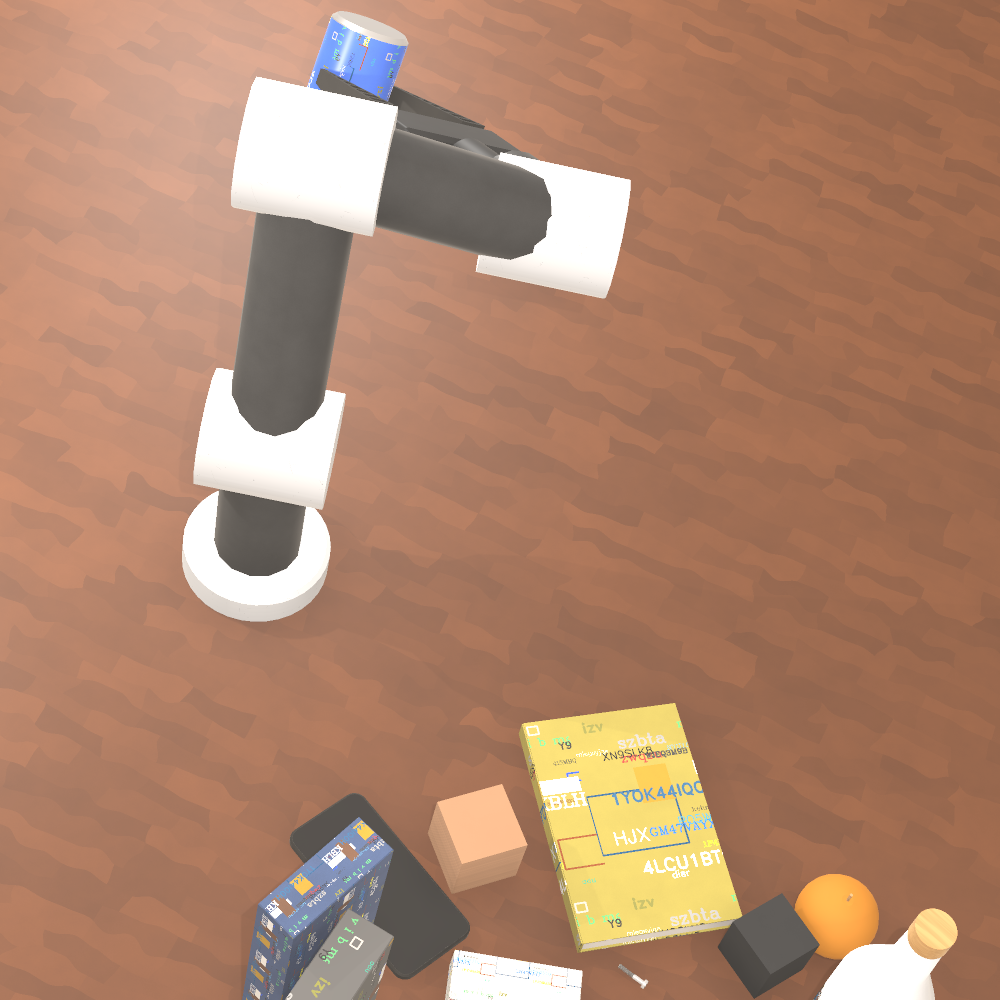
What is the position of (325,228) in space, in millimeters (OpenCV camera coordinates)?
(-130, -202, 1580)

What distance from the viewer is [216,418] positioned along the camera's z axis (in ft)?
5.55

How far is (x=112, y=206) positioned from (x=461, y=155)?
59.0 cm

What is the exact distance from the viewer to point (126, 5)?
2266 mm

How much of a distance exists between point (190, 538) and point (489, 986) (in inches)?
18.67

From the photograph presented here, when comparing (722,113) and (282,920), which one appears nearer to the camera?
(282,920)

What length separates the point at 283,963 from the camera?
153.2cm

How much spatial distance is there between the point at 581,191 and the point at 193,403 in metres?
0.49

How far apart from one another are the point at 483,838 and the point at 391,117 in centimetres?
57.7

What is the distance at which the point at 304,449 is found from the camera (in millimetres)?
1693

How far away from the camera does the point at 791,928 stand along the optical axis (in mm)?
1712

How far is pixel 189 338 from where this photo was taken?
2.02 meters

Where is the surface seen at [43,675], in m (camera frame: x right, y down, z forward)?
(-0.385, 0.148, 1.791)

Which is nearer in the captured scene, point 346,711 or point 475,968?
point 475,968

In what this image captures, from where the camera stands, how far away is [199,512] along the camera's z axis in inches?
73.58

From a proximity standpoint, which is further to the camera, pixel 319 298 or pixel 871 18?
pixel 871 18

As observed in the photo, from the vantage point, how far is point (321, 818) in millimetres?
1748
